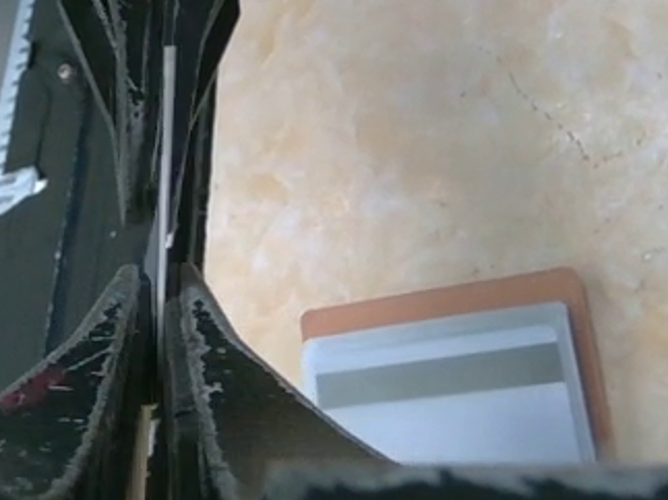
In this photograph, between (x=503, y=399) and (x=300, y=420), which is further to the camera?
(x=503, y=399)

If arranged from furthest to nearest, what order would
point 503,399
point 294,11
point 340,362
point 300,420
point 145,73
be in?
point 294,11 → point 340,362 → point 503,399 → point 145,73 → point 300,420

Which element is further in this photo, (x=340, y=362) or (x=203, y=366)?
(x=340, y=362)

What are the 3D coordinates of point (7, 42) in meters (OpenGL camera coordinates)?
(-0.193, 0.122, -0.500)

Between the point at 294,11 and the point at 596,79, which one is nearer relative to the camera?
the point at 596,79

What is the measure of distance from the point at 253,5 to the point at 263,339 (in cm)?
17.1

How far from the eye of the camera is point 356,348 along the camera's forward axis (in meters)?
0.336

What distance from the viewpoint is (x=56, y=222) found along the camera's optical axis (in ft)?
1.413

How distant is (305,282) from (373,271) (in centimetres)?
2.9

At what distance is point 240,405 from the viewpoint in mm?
89

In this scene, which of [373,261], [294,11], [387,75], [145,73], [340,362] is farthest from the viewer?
[294,11]

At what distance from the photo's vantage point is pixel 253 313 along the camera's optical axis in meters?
0.377

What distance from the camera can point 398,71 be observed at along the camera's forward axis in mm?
389

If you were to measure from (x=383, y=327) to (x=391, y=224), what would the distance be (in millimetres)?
49

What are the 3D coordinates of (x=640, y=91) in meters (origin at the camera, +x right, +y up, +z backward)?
(0.110, 0.059, -0.344)

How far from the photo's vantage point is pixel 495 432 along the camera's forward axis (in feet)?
1.009

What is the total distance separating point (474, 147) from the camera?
362 mm

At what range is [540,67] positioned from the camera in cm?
36.2

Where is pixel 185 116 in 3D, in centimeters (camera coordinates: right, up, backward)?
(-3.3, 2.9, -19.4)

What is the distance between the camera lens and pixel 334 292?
0.366 m

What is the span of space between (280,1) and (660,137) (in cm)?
18.8

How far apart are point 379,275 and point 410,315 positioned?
0.082 ft

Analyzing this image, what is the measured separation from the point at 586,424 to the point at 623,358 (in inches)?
1.17
